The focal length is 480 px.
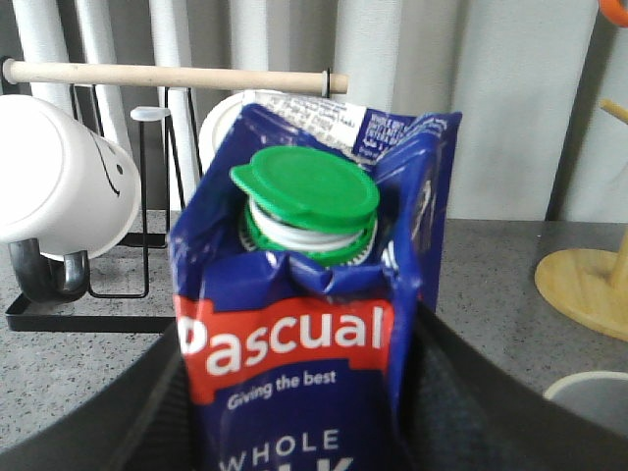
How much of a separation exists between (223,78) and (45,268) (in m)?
0.161

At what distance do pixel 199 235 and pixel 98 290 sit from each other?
34.5 centimetres

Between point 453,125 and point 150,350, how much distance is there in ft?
0.288

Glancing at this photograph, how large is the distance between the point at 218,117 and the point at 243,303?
0.217 metres

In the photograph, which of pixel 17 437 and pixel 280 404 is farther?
pixel 17 437

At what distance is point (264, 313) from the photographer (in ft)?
0.281

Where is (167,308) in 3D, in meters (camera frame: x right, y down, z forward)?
(-0.113, 0.073, 0.371)

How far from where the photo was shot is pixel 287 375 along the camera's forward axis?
0.090 meters

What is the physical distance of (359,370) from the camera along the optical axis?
93mm

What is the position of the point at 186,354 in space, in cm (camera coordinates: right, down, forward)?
(-2.2, 2.5, 8.5)

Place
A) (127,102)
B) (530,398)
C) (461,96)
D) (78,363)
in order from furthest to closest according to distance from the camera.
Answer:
(461,96) → (127,102) → (78,363) → (530,398)

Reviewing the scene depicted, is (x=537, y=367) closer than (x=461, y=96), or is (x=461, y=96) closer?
(x=537, y=367)

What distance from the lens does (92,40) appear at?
448 millimetres

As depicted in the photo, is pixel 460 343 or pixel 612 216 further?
pixel 612 216

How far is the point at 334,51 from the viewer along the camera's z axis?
0.494 m

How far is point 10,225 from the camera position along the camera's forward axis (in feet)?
0.849

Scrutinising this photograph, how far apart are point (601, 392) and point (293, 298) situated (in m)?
0.162

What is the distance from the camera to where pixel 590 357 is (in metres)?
0.346

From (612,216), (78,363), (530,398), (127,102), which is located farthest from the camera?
(612,216)

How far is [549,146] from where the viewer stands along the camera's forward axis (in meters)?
0.501

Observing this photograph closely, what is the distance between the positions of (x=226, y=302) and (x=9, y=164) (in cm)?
24.1

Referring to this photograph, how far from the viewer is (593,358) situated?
0.345 m

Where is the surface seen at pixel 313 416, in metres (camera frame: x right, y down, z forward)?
(0.000, 0.039, 0.093)
